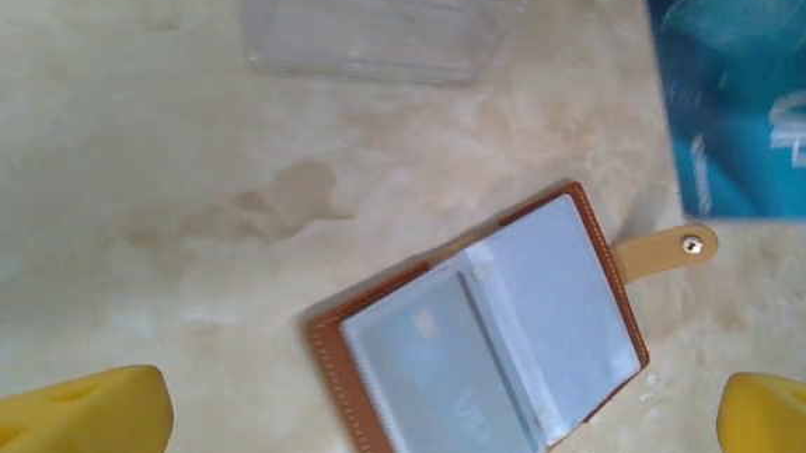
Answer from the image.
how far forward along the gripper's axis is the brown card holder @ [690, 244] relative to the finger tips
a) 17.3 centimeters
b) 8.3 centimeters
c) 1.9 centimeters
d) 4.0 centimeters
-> a
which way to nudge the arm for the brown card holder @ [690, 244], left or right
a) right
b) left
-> a
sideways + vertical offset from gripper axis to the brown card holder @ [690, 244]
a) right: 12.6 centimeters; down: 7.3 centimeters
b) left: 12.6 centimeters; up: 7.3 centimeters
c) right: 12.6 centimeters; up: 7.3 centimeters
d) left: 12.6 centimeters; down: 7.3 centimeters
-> a
